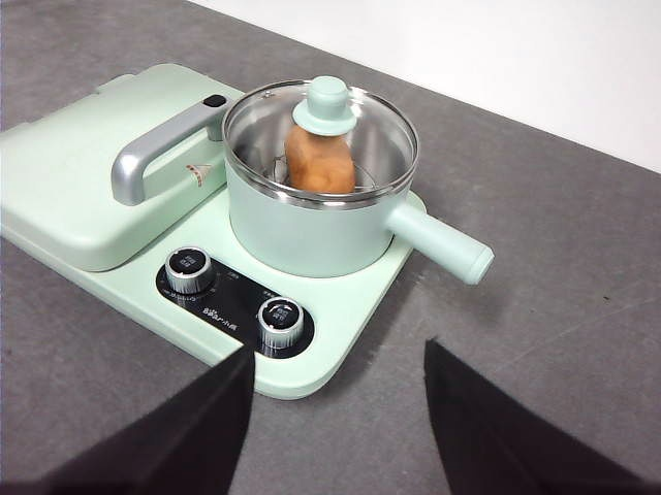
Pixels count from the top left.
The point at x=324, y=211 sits 13 in from the camera.
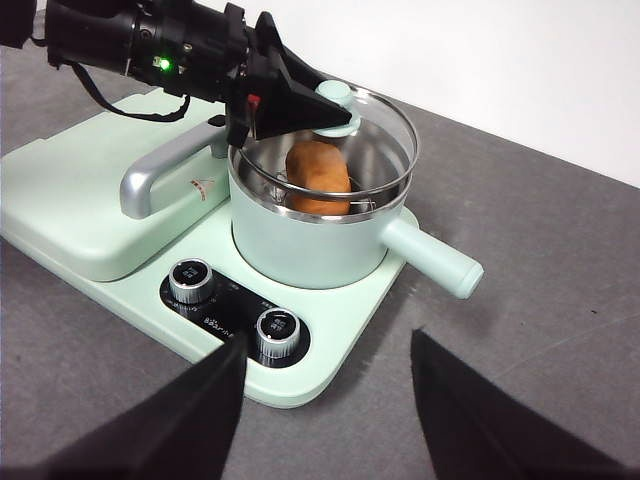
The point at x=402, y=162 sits 16 in from the camera.
